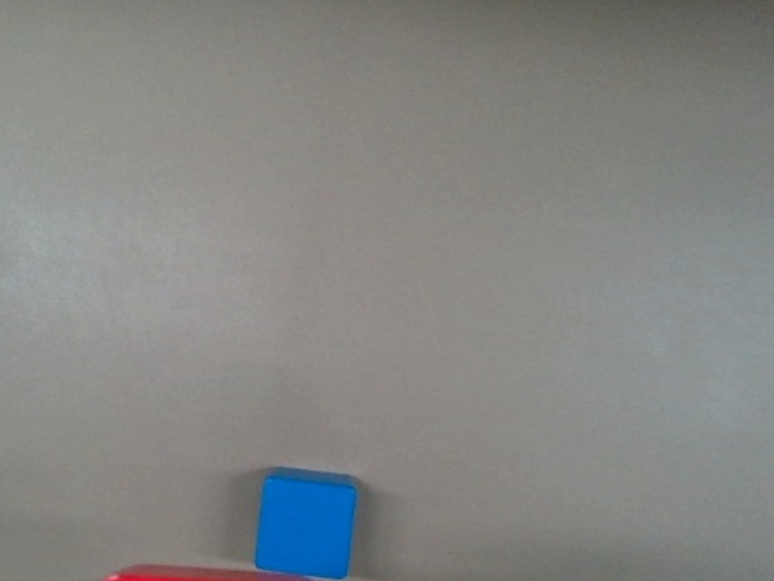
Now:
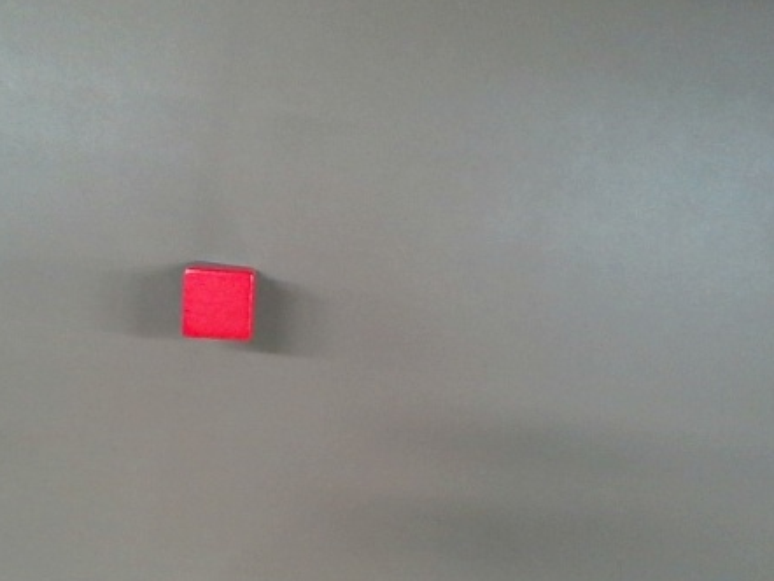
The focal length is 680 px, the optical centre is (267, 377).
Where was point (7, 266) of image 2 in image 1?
[19, 476]
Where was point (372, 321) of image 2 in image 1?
[528, 550]
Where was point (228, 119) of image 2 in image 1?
[314, 278]
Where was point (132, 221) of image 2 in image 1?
[185, 414]
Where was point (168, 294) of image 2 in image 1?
[234, 514]
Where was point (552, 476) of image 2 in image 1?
out of view
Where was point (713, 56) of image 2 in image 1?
out of view
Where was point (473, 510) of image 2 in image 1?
out of view
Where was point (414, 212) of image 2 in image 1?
[582, 394]
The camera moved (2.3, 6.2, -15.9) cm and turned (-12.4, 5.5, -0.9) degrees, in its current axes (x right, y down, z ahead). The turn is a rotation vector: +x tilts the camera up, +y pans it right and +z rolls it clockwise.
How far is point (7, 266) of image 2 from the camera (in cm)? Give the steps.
In image 1: (19, 476)
Lens distortion: small
With the camera's turn undone = (19, 476) rotated by (12.4, -5.5, 0.9) degrees = (-56, 324)
Shift in x = -56 - 7 = -63 px
Pixels from centre = -56 - 267 = -323 px
Depth = (focal length * move right - pixels from centre * move ahead) / shift = (680 * 2.3 - (-323) * (-15.9)) / (-63) = (1564 - 5135.7) / (-63) = -3571.7 / (-63) = 56.7 cm
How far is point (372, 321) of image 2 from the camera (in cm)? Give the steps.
In image 1: (528, 550)
Lens distortion: small
With the camera's turn undone = (528, 550) rotated by (12.4, -5.5, 0.9) degrees = (447, 400)
Shift in y = 400 - 321 = 79 px
Pixels from centre = 400 - 377 = 23 px
Depth = (focal length * move down - pixels from centre * move ahead) / shift = (680 * 6.2 - 23 * (-15.9)) / 79 = (4216 - (-365.7)) / 79 = 4581.7 / 79 = 58.0 cm
